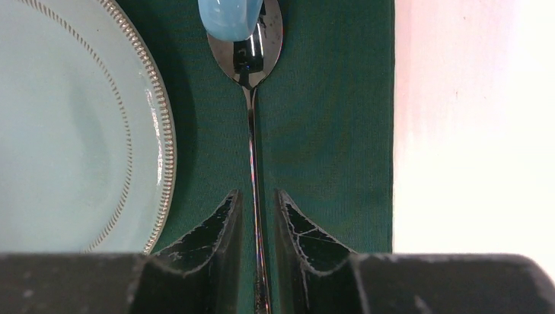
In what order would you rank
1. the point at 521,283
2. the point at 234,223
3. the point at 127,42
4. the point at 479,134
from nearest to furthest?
the point at 521,283 < the point at 234,223 < the point at 127,42 < the point at 479,134

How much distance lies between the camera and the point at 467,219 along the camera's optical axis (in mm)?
202

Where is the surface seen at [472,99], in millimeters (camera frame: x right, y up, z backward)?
(107, 32, -186)

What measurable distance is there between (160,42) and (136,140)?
55mm

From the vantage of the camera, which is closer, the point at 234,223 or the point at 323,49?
the point at 234,223

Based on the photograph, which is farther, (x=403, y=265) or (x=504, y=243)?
(x=504, y=243)

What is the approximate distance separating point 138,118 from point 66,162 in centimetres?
5.8

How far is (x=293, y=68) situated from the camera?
7.01 inches

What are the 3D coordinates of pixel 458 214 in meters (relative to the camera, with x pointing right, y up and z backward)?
(0.108, -0.034, -0.201)

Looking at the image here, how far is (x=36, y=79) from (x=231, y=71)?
0.365 ft

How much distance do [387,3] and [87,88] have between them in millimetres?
166

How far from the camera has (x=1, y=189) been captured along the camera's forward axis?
193 millimetres

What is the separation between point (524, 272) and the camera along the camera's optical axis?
0.111 ft

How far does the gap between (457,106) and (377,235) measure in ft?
0.280

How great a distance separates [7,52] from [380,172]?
21.8 centimetres

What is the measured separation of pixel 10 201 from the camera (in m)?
0.194

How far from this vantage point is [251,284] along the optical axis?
0.208m

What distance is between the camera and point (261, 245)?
20.1cm

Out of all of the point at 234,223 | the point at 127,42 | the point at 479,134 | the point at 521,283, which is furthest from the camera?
the point at 479,134

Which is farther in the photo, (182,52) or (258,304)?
(258,304)

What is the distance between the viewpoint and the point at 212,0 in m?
0.103

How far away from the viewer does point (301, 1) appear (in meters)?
0.170

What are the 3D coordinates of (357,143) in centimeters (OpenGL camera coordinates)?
(4.4, 0.8, -18.6)
